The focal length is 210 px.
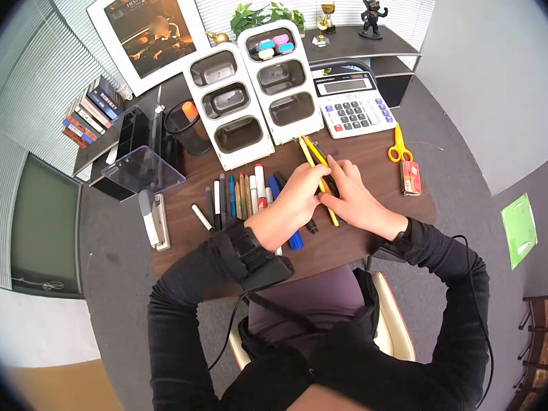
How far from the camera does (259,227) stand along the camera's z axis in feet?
0.843

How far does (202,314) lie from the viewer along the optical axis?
1042mm

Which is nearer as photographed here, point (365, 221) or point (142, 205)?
point (365, 221)

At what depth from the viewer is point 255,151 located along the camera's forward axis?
0.383m

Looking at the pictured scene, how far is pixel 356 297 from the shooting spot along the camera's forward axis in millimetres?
513

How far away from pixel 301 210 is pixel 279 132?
7.32 inches

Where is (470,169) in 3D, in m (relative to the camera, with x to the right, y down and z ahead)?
(1.439, -0.251, 1.013)

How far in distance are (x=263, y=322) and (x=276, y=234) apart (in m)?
0.335

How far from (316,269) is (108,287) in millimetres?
1750

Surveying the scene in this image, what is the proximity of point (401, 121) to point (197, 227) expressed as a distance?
1469 mm

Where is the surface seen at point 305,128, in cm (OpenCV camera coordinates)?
(6.0, -14.9, 38.4)

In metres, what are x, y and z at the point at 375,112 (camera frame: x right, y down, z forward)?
(0.218, -0.199, 0.383)

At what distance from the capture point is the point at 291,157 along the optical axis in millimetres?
402

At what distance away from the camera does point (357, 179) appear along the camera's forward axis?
12.46 inches

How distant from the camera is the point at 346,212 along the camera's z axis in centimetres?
28.7

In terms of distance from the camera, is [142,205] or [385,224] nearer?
[385,224]

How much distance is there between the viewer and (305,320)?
0.425 m

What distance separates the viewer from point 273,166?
39.9 cm

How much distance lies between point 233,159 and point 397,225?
30.3cm

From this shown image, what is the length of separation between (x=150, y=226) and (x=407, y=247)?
0.451 metres
